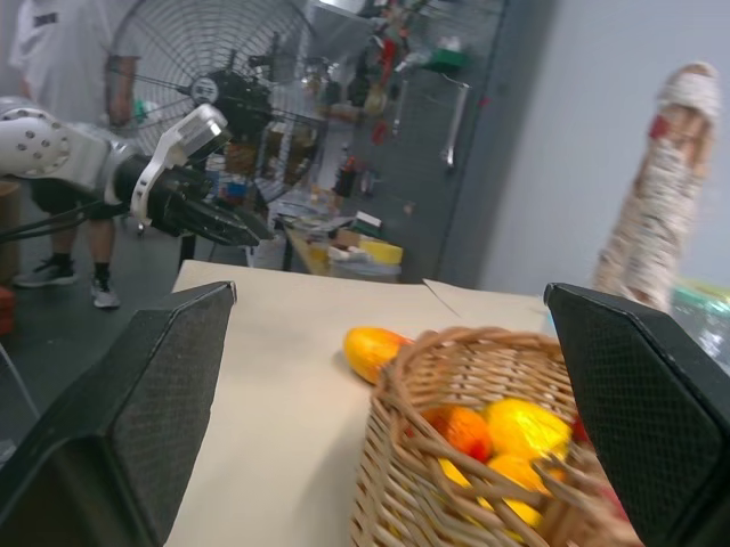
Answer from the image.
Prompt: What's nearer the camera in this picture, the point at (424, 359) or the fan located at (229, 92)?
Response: the point at (424, 359)

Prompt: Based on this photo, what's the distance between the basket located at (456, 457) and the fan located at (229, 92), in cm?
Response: about 99.2 centimetres

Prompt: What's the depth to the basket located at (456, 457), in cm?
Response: about 15.9 centimetres

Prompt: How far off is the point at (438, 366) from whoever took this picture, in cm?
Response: about 29.7 centimetres

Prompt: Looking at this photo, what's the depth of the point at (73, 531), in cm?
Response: about 5.3 centimetres

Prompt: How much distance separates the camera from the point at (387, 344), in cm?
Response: about 40.3 centimetres

